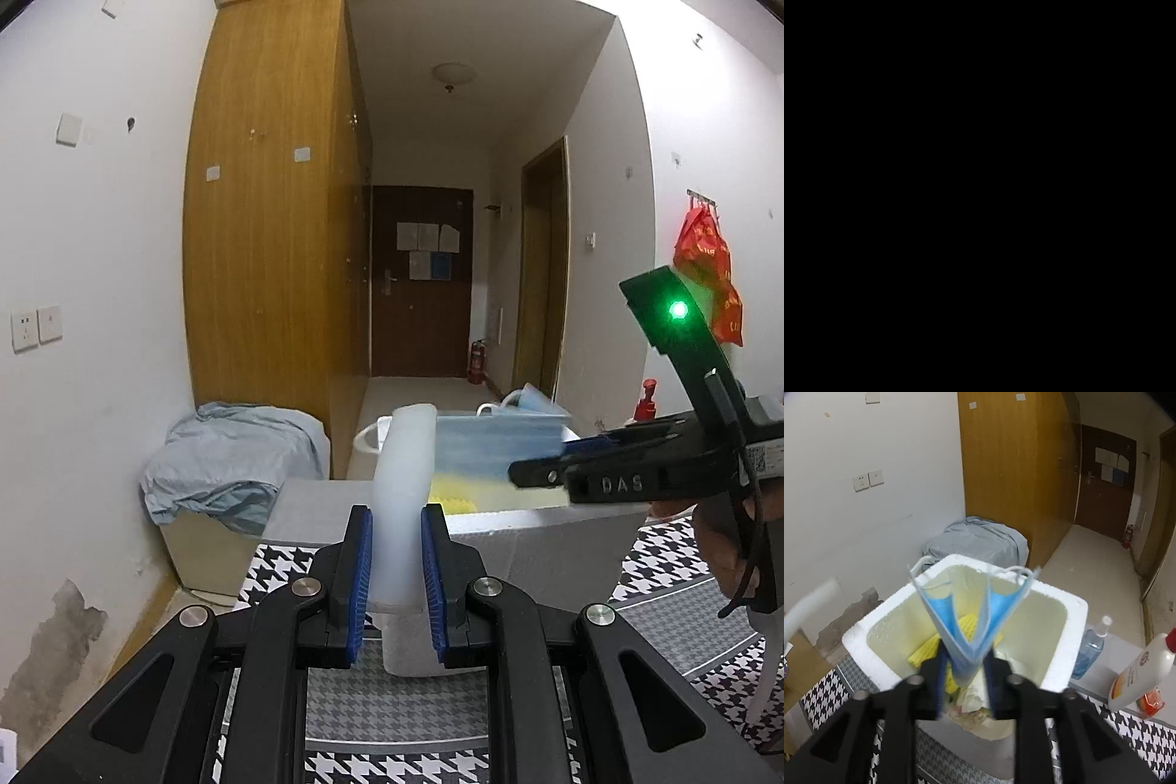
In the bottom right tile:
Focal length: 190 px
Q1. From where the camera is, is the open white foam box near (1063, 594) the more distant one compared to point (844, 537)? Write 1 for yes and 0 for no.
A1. 0

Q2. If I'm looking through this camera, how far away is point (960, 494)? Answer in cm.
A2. That's 132 centimeters.

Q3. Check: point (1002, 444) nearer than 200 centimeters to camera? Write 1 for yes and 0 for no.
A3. 1

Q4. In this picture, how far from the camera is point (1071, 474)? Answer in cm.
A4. 187 centimeters.

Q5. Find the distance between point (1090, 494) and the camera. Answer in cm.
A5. It's roughly 261 centimeters from the lens.

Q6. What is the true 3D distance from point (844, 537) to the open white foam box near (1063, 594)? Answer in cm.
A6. My estimate is 98 centimeters.

